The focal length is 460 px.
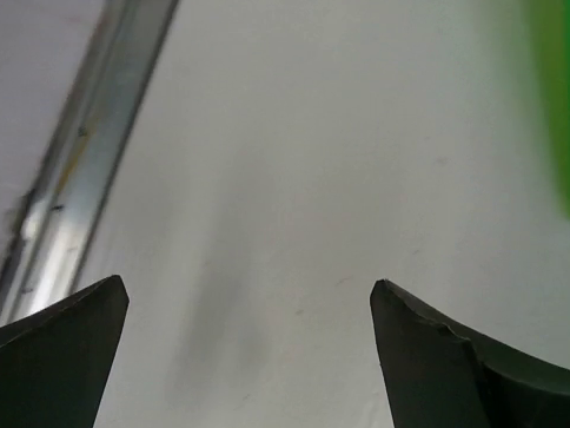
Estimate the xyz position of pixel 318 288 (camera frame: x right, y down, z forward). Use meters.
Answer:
(0.022, 0.049, 0.302)

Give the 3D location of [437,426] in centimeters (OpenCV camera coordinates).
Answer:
(3.1, 4.3, 9.3)

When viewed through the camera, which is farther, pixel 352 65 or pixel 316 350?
pixel 352 65

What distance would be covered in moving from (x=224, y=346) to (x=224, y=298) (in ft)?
0.094

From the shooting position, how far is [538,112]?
37.8 cm

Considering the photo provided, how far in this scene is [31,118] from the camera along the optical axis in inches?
10.56

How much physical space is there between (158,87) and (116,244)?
103 mm

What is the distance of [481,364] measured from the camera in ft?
0.264

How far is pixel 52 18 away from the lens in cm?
28.2

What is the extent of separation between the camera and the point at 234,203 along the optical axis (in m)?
0.295

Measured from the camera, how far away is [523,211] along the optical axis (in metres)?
0.359

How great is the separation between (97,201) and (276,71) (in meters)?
0.146

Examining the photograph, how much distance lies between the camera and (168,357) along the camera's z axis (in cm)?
26.8

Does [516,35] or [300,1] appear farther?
[516,35]

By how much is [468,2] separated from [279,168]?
212 mm

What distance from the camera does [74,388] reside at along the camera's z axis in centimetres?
10.7
